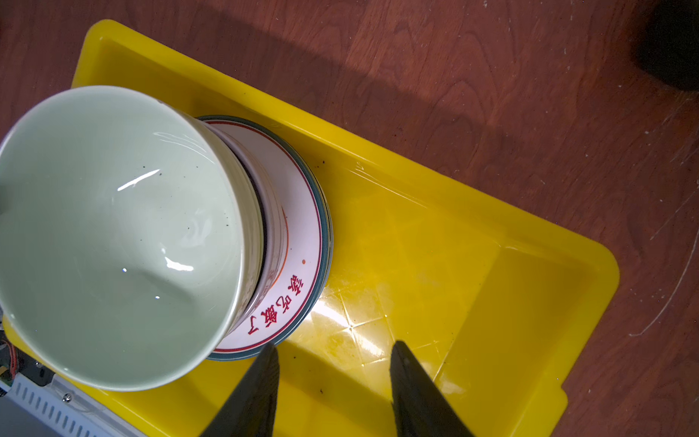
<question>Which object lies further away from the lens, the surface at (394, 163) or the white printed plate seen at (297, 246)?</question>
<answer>The white printed plate seen at (297, 246)</answer>
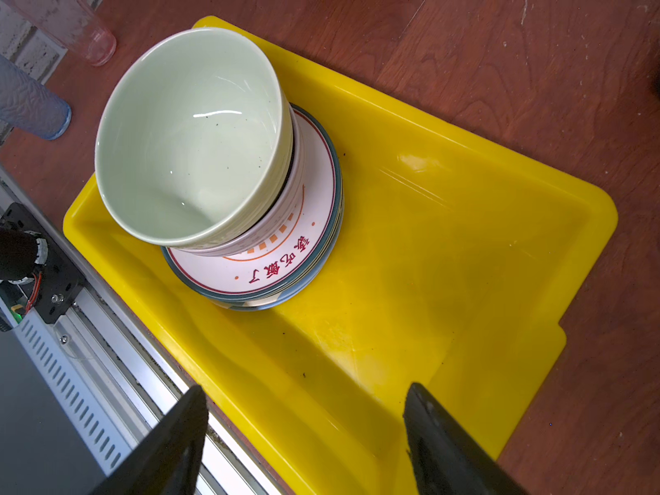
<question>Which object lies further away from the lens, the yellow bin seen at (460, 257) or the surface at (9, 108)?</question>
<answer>The surface at (9, 108)</answer>
